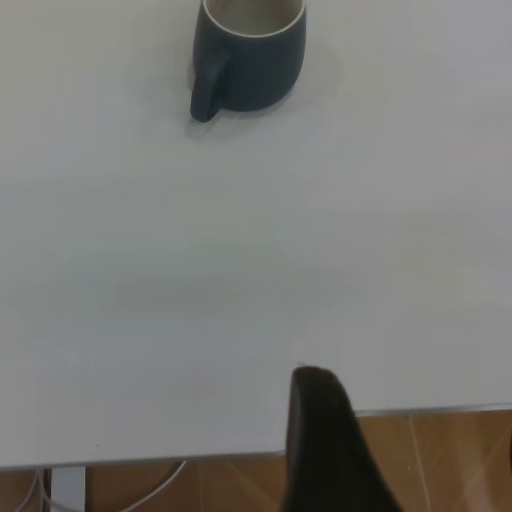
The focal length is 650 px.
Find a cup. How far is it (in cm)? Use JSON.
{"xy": [249, 45], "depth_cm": 48.4}
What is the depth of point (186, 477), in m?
1.192
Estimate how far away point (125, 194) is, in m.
0.523
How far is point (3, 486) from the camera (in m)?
1.199
